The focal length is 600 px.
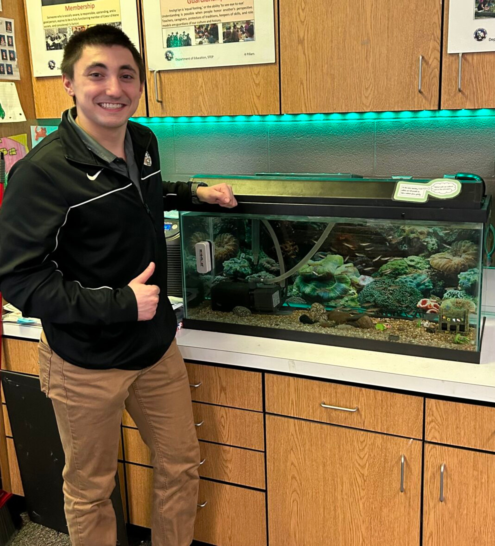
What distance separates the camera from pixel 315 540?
1906 mm

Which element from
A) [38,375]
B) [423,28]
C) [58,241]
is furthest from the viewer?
[38,375]

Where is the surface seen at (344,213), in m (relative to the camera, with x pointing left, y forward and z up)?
(-0.29, 1.77, 0.18)

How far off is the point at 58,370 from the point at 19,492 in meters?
1.06

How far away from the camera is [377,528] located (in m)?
1.80

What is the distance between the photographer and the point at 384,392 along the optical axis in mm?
1696

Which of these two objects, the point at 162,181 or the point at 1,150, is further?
the point at 1,150

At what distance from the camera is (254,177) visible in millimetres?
2066

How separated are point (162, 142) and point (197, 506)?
1.50 metres

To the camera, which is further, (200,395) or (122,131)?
(200,395)

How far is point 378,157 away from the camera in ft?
7.43

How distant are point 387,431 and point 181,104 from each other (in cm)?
133

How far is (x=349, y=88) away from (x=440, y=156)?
480 mm

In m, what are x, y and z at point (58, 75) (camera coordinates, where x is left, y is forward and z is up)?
(0.74, 2.36, 0.77)

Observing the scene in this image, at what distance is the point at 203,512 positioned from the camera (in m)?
2.06

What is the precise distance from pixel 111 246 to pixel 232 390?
2.10 ft

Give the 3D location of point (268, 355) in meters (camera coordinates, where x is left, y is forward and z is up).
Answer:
(-0.06, 1.84, -0.25)

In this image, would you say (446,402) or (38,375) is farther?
(38,375)

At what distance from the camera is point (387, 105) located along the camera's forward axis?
1.89 meters

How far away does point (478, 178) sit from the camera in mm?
1941

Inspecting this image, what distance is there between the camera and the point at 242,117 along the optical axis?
92.4 inches

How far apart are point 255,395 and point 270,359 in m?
0.14

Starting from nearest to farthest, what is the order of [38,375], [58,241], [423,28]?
[58,241], [423,28], [38,375]
